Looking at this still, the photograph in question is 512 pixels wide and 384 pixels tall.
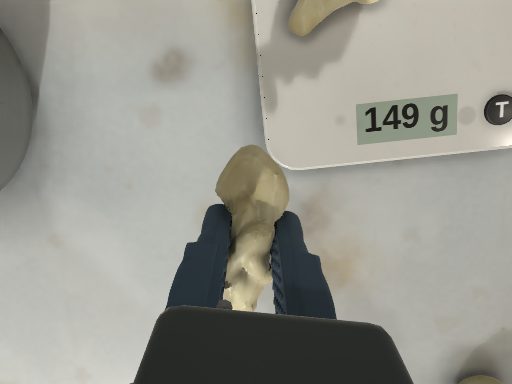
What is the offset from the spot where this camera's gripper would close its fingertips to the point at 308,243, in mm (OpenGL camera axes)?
(38, -21, -88)

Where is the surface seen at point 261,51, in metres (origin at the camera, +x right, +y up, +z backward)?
(0.003, 0.080, -0.209)

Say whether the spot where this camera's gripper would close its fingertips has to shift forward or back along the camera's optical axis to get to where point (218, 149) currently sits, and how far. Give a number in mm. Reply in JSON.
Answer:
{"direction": "forward", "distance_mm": 71}

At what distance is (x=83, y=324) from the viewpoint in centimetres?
26.7

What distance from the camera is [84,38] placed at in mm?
222

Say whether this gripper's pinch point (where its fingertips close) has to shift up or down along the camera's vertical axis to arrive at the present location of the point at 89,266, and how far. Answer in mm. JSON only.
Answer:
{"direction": "down", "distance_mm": 37}

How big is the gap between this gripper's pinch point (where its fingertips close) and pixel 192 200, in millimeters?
89

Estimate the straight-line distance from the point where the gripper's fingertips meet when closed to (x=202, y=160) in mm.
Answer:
87

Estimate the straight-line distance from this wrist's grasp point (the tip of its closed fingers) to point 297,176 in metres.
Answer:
0.09

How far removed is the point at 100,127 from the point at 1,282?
5.25 inches

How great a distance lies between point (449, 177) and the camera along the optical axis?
24.6 cm

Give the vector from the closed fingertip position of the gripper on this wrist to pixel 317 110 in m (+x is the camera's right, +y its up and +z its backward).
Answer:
(0.038, 0.063, -0.049)

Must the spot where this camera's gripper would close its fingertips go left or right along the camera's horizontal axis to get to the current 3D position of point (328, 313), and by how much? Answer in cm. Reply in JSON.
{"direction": "right", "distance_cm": 2.2}

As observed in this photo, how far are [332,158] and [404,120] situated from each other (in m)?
0.05

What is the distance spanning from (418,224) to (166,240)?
0.17 m

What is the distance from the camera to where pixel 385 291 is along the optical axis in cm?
26.5

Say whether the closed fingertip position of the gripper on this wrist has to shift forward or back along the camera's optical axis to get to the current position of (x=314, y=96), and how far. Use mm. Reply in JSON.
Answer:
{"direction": "forward", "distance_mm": 47}

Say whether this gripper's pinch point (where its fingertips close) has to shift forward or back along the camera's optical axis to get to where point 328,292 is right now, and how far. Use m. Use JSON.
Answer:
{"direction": "back", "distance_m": 0.058}

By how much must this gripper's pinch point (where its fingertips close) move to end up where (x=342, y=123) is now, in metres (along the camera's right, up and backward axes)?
(0.053, 0.055, -0.051)

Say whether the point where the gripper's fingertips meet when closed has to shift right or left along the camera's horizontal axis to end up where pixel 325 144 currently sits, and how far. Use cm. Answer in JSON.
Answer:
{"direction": "right", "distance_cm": 4.4}
